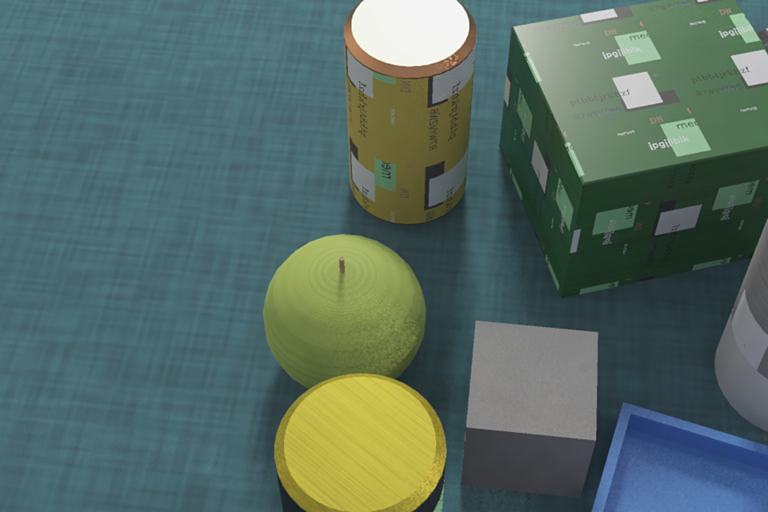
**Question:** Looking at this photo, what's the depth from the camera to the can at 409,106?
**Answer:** 61 centimetres.

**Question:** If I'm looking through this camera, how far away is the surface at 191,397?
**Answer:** 62 centimetres.

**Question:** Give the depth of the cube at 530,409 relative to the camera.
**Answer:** 55 centimetres.

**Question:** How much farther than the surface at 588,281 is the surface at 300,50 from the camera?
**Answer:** 12 centimetres.

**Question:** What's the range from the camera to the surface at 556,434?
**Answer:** 54 centimetres.

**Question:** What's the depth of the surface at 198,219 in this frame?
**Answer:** 69 centimetres.

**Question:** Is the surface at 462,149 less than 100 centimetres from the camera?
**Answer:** Yes.

